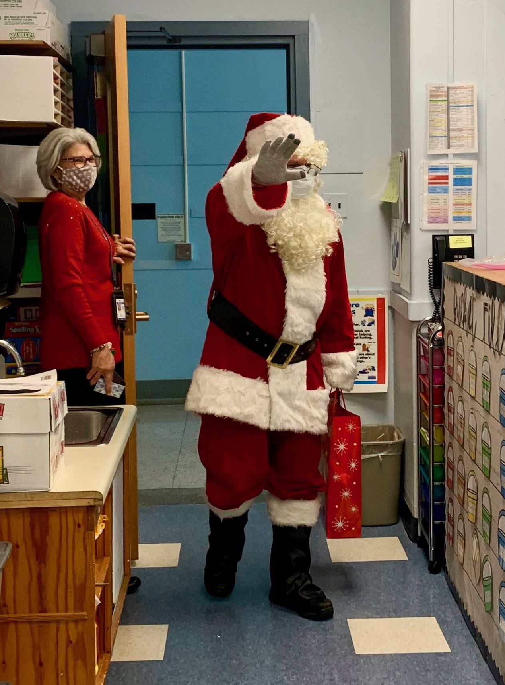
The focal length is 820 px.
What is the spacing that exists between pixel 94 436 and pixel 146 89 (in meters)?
3.10

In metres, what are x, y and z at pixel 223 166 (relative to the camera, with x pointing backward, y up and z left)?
(-4.95, 1.07, 0.18)

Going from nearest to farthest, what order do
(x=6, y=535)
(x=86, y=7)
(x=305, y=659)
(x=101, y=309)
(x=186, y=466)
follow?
1. (x=6, y=535)
2. (x=305, y=659)
3. (x=101, y=309)
4. (x=86, y=7)
5. (x=186, y=466)

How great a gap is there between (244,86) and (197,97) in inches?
11.5

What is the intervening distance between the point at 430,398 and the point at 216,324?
0.77m

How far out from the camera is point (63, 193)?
2632 millimetres

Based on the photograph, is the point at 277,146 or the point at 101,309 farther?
the point at 101,309

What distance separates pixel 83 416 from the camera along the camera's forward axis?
93.6 inches

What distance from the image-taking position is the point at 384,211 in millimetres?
3337

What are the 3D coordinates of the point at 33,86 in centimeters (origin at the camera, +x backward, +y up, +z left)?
(-277, 87, 74)

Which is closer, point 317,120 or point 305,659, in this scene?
point 305,659

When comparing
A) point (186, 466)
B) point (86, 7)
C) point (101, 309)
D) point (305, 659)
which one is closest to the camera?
point (305, 659)

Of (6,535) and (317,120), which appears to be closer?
(6,535)

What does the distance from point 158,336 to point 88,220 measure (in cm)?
248

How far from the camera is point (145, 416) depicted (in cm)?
487

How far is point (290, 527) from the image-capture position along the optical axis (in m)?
2.55

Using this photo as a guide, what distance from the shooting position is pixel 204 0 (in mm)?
3273

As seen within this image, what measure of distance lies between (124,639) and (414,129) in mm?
1936

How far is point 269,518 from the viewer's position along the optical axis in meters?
2.62

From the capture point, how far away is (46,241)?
259 cm

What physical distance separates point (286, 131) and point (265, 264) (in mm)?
383

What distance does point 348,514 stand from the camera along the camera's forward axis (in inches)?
101

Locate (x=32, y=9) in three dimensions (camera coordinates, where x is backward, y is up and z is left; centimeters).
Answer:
(-289, 118, 78)
